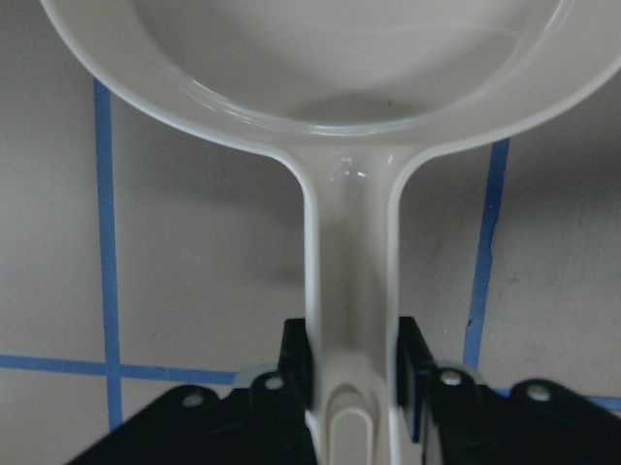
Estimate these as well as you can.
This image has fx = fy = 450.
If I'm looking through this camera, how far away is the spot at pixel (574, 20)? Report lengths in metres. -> Approx. 0.184m
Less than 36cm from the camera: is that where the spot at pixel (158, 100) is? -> Yes
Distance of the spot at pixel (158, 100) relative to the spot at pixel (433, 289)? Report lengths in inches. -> Approx. 8.0in
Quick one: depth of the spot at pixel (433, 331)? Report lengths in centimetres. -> Approx. 29.5cm
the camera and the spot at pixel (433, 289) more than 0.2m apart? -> Yes
